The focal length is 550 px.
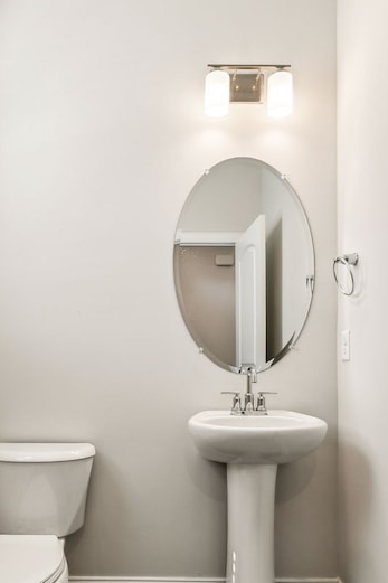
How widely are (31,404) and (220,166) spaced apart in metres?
1.21

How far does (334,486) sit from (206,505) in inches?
20.6

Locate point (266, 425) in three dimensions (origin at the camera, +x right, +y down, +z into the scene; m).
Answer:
(0.26, 0.49, 1.93)

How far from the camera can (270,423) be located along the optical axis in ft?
6.37

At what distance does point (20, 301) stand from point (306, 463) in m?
1.32

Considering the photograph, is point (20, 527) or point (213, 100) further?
point (213, 100)

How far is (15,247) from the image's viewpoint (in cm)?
220

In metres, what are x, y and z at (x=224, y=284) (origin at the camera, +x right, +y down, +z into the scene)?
(0.12, -0.02, 2.20)

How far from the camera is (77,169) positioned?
2.24 meters

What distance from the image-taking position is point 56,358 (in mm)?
2148

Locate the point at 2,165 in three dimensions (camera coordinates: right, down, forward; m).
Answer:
(-0.76, -0.49, 2.24)

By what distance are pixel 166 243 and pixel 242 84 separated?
26.4 inches

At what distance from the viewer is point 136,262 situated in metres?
2.21

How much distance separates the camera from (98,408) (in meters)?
2.12

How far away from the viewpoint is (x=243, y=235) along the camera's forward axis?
2246 mm

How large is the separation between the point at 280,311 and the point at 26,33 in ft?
4.87

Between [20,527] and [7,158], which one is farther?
[7,158]

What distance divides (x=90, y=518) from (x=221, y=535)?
1.76 ft

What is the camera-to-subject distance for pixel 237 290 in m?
2.21

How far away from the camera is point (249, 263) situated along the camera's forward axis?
2.22 m

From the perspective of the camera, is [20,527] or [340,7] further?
[340,7]
